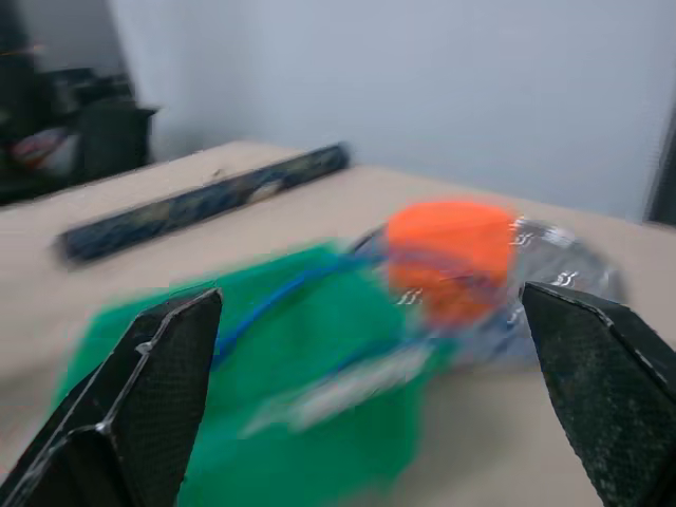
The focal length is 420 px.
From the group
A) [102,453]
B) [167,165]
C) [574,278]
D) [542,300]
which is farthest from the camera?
[167,165]

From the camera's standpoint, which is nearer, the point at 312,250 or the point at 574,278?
the point at 312,250

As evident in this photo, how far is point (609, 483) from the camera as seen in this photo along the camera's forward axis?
2.70 inches

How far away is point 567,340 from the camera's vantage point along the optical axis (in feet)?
0.267

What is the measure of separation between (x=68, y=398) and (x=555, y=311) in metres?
0.090

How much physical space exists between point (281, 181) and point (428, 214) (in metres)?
0.301

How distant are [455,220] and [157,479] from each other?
248mm

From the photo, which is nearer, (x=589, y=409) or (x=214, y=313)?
(x=589, y=409)

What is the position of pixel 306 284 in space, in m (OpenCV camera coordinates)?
(-0.014, 0.017, 0.230)

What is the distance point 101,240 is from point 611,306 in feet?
1.524

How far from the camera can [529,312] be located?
0.323 ft

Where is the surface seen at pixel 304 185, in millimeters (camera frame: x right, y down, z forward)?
(-39, -95, 587)

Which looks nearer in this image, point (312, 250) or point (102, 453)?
point (102, 453)

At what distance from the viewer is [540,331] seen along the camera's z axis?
9.3cm

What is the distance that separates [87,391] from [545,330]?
8.8 centimetres

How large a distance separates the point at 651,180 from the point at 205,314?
0.622 m

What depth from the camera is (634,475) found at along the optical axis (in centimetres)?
6.3

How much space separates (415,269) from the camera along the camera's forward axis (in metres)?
0.281

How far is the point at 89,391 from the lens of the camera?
61mm

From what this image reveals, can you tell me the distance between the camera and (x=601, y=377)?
2.79 inches

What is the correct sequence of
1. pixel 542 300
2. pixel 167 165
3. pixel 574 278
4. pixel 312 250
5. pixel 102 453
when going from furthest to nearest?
pixel 167 165
pixel 574 278
pixel 312 250
pixel 542 300
pixel 102 453

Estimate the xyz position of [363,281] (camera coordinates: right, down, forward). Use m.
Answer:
(0.017, 0.015, 0.220)

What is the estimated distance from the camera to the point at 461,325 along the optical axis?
0.268m
